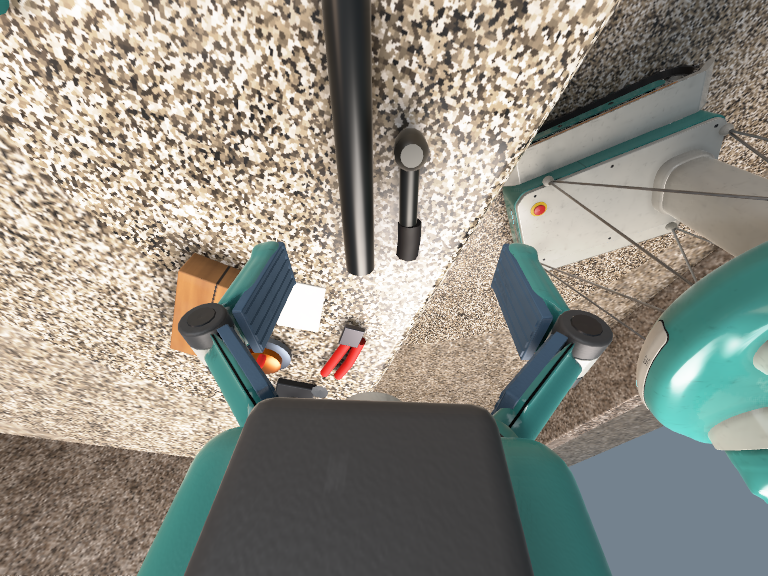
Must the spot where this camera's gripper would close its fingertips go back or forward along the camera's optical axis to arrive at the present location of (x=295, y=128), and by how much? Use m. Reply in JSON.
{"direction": "forward", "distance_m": 0.114}

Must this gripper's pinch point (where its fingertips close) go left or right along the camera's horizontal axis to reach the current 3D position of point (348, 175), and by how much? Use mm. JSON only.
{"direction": "left", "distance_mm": 34}

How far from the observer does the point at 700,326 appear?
0.410 m

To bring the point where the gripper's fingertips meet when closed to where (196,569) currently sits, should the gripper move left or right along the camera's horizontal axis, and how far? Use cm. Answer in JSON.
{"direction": "left", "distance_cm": 2.0}

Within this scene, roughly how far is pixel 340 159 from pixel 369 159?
0.024 metres

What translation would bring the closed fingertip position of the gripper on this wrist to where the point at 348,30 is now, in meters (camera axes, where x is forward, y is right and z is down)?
(0.047, -0.026, -0.152)

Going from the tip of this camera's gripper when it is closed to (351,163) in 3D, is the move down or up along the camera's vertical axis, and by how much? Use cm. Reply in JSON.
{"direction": "up", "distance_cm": 9.0}

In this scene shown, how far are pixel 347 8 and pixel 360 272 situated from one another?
0.672 feet

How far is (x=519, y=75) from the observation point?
0.731 feet

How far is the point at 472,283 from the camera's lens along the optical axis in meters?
1.379

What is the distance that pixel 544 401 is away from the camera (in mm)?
78

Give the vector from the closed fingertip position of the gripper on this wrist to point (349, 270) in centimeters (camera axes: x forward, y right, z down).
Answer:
(17.8, -4.1, -0.7)

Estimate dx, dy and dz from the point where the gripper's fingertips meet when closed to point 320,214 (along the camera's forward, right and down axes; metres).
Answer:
(0.167, -0.071, -0.066)

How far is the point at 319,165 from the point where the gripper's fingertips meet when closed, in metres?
0.181

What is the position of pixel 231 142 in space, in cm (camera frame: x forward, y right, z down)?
(25.8, -13.7, -13.1)

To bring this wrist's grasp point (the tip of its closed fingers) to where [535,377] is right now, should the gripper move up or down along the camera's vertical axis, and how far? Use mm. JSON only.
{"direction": "down", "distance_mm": 36}

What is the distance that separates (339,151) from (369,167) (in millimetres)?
28

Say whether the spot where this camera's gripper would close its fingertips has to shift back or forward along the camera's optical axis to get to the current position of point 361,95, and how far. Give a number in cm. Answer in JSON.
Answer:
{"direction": "forward", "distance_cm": 7.1}

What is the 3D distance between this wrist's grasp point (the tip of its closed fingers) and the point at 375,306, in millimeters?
259

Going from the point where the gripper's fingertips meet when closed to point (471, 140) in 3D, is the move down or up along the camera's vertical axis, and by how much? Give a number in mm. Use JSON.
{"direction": "up", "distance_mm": 118}
